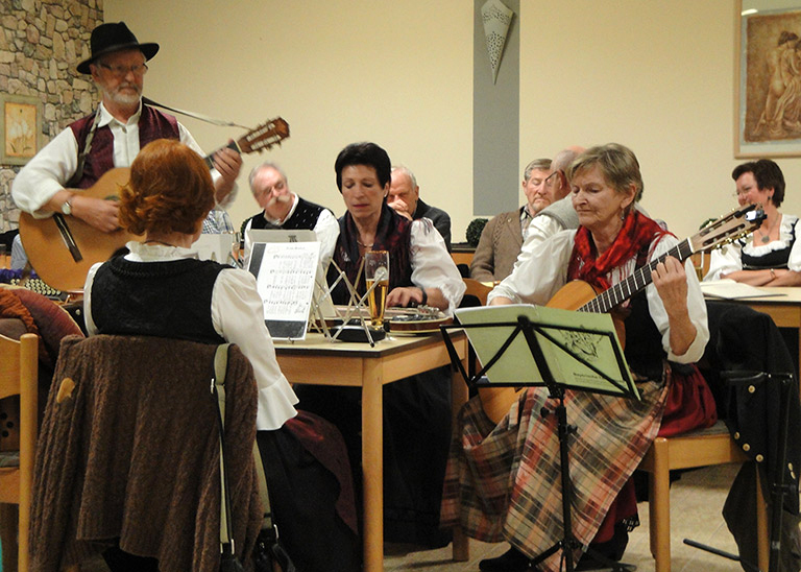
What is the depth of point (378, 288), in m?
2.674
